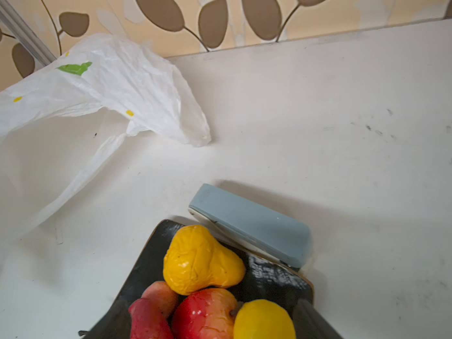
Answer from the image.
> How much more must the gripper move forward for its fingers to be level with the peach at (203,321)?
6.1 centimetres
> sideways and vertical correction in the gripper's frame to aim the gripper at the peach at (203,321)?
0.5 centimetres to the left, 9.7 centimetres down
